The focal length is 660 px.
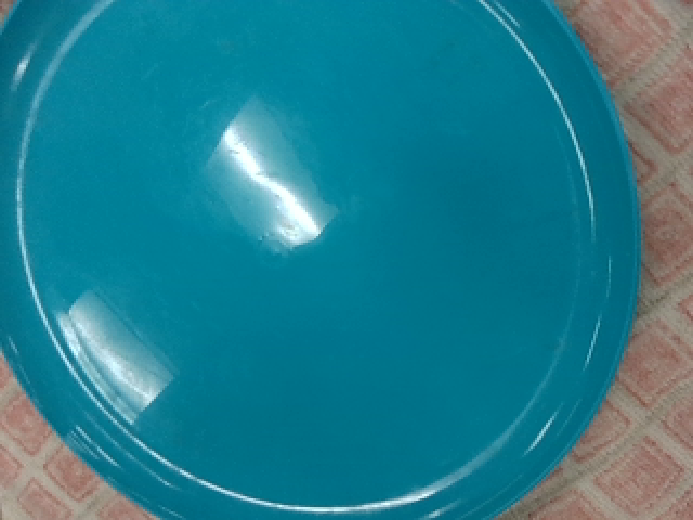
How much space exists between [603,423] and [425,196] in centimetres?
7.2

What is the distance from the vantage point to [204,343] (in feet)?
0.609

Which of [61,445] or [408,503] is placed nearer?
[408,503]

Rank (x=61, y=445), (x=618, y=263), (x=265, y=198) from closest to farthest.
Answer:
(x=618, y=263), (x=265, y=198), (x=61, y=445)

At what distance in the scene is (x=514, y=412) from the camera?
0.167 metres

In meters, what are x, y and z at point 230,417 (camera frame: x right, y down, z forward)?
(-0.036, 0.045, 0.189)

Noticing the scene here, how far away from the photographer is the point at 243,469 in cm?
19.2

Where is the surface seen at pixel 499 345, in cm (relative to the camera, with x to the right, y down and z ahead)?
(3.5, 2.2, 16.4)

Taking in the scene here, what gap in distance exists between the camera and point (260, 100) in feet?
0.541

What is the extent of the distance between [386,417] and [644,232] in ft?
0.260

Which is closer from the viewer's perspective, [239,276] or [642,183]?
[642,183]

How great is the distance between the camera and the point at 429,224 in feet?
0.532

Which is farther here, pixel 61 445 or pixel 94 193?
pixel 61 445

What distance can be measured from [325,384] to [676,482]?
0.303ft

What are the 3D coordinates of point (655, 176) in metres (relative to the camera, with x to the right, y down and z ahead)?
(0.067, -0.019, 0.151)

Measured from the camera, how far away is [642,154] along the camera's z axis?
0.151m

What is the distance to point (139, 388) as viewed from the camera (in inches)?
7.64

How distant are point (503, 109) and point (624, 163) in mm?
29

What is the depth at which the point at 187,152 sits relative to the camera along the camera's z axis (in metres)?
0.173

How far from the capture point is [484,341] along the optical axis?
0.165m

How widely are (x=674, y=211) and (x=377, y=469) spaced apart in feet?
0.327

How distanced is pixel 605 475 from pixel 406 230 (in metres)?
0.080

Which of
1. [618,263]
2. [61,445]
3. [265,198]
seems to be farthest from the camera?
[61,445]
